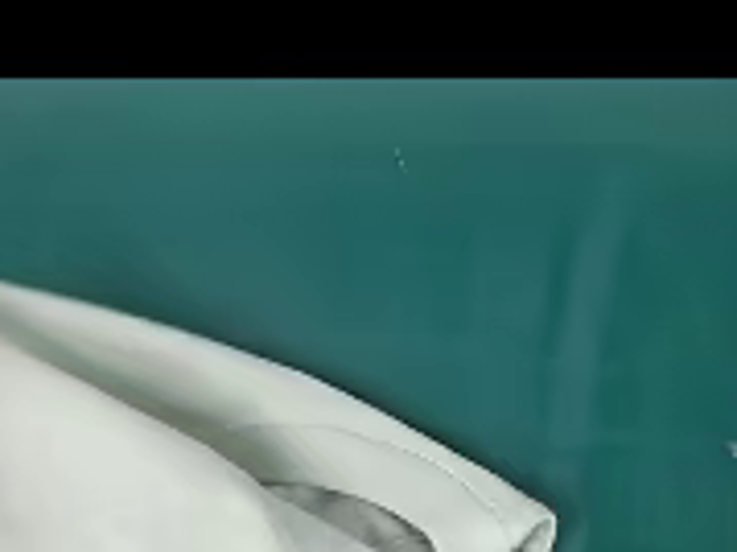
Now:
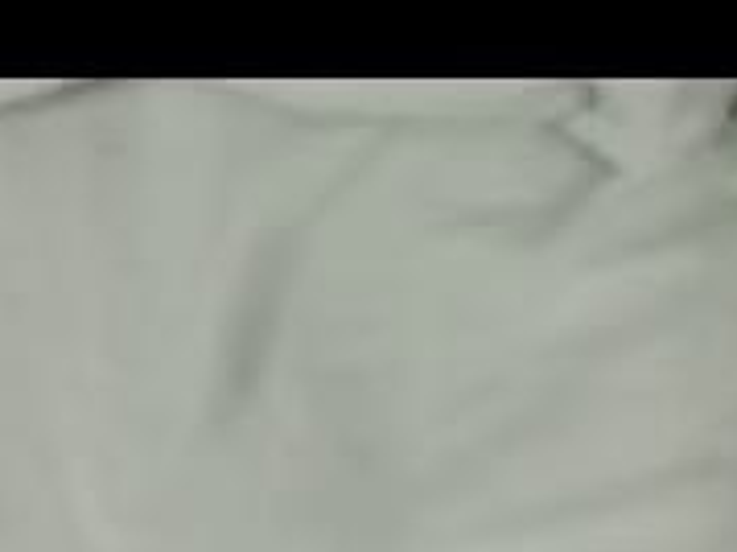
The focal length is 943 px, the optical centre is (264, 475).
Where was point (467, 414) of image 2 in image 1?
out of view
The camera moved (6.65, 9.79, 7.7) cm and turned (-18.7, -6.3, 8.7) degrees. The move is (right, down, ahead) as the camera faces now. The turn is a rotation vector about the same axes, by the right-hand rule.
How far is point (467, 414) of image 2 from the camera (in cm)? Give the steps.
Match in image 1: out of view, so can't triangulate
Estimated depth ≈ 26.6 cm
